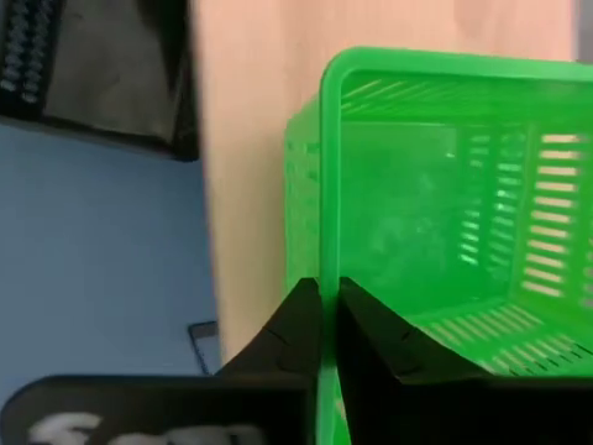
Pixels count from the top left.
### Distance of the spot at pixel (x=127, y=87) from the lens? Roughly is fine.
269 millimetres

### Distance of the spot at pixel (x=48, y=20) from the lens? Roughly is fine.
244 millimetres

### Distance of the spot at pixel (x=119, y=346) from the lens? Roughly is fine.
279 millimetres

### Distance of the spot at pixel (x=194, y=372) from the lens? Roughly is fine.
299 millimetres

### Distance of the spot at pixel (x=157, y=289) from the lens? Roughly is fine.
285 millimetres

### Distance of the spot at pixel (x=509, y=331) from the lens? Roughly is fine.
188 millimetres

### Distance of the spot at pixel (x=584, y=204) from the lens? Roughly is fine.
183 millimetres

